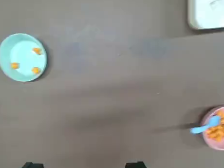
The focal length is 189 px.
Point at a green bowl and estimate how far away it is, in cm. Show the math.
Location: (6, 62)
Edge pixels: (22, 33), (22, 81)
Size in the image = 81 - 33 = 48 px
Real size ≈ 12.1 cm
Distance = focal length × real size / size in the image = 189 × 12.1 / 48 = 47.6 cm
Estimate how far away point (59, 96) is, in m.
0.55
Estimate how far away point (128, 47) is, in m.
0.52
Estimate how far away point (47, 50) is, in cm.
51.6
